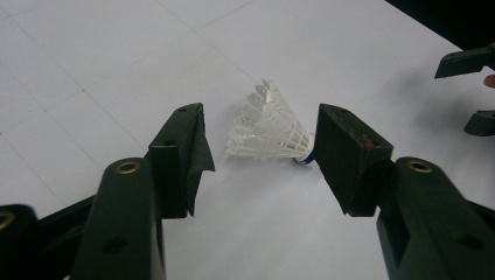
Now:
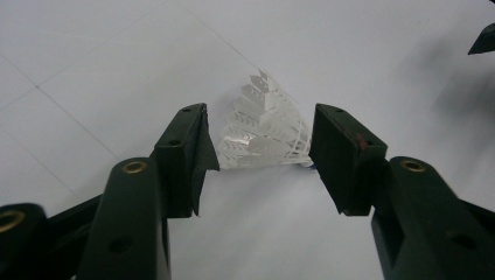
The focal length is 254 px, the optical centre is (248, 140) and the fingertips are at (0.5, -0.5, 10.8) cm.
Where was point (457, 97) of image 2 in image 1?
[432, 117]
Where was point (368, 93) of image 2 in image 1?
[355, 110]
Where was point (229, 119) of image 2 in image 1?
[236, 123]
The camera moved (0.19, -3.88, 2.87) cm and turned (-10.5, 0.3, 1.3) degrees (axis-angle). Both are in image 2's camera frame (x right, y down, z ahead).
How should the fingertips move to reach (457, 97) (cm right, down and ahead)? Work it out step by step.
Match in image 1: (432, 117)
Lens distortion: small
Corrected for the turn = (432, 117) rotated by (10.5, -0.3, -1.3) degrees = (435, 65)
Disparity in y = 65 − 97 = -32 px
Pixels from centre = 65 − 140 = -75 px
Depth = (focal length × move down − pixels from centre × move ahead) / disparity = (254 × (-3.88) − (-75) × 2.87) / (-32) = (-985.52 − (-215.25)) / (-32) = -770.27 / (-32) = 24.1 cm
Right of the camera ≈ 20.0 cm
Down from the camera ≈ -4.1 cm
Offset = (right, down, depth) − fingertips = (20.0, -4.1, 24.1) − (0.5, -0.5, 10.8) = (19.5, -3.6, 13.3) cm
Between the fingers? no
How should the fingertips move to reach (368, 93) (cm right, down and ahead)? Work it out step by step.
Match in image 1: (355, 110)
Lens distortion: small
Corrected for the turn = (355, 110) rotated by (10.5, -0.3, -1.3) degrees = (356, 59)
Disparity in y = 59 − 93 = -34 px
Pixels from centre = 59 − 140 = -81 px
Depth = (focal length × move down − pixels from centre × move ahead) / disparity = (254 × (-3.88) − (-81) × 2.87) / (-34) = (-985.52 − (-232.47)) / (-34) = -753.05 / (-34) = 22.1 cm
Right of the camera = (x − centre x) × depth / focal length = (368 − 248) × 22.1 / 254 = 10.4 cm
Down from the camera = (y − centre y) × depth / focal length = (93 − 140) × 22.1 / 254 = -4.1 cm
Offset = (right, down, depth) − fingertips = (10.4, -4.1, 22.1) − (0.5, -0.5, 10.8) = (9.9, -3.6, 11.3) cm
Between the fingers? no
